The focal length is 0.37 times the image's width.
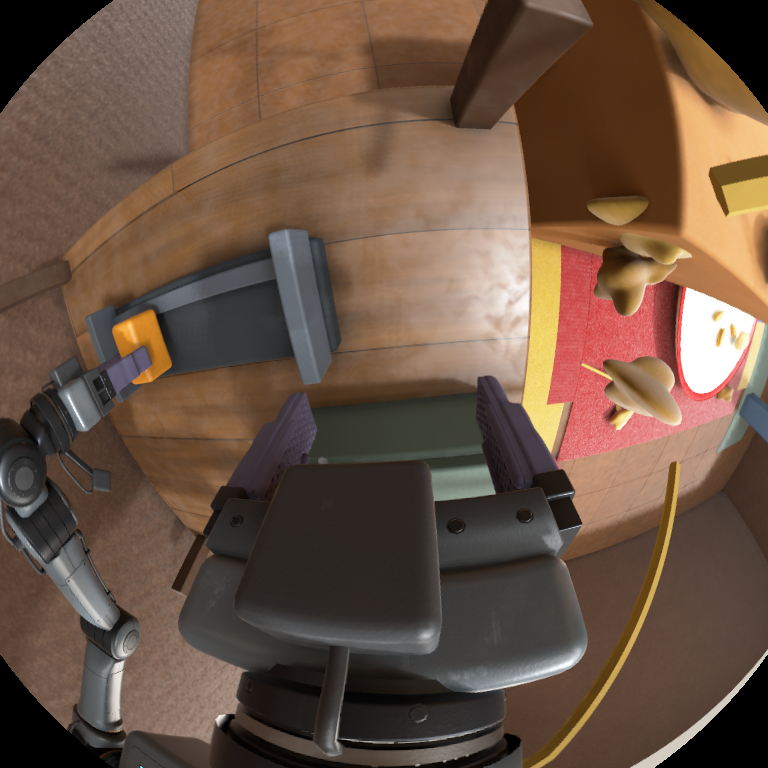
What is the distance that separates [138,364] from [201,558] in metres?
0.733

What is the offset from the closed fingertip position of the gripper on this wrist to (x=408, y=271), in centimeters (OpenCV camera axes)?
(2.4, -14.3, 15.2)

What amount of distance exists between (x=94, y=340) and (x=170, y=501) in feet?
1.834

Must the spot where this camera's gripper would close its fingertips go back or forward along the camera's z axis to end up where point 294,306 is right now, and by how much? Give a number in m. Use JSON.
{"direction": "forward", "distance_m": 0.094}

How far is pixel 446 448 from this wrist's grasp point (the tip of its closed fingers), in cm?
15.9

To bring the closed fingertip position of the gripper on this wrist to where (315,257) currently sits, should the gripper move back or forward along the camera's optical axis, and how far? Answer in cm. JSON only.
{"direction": "forward", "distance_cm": 12.4}

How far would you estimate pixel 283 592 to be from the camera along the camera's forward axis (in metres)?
0.032

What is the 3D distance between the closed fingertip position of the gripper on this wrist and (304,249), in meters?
0.199

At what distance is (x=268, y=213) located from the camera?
0.918 feet

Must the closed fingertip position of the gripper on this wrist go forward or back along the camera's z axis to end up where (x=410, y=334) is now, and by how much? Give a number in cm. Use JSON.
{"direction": "forward", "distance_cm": 19.0}

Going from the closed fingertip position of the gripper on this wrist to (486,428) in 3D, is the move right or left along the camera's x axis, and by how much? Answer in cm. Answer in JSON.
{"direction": "right", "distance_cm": 4.5}

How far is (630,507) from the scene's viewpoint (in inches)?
62.78

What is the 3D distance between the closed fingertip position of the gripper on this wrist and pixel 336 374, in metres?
0.235

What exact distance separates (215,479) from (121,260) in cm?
48.3

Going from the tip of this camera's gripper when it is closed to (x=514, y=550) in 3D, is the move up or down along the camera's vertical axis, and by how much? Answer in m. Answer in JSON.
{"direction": "down", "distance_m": 0.026}

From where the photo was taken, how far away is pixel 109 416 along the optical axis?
505mm

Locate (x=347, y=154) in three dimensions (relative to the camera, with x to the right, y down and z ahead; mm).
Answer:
(-41, -259, 244)

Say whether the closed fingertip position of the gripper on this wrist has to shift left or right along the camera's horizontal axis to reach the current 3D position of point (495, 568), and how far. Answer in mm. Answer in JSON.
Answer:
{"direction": "right", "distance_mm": 20}

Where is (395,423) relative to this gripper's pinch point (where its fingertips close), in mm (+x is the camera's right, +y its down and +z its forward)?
(10, 37, 189)

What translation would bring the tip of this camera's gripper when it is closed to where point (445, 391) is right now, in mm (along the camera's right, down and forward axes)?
(80, -2, 226)
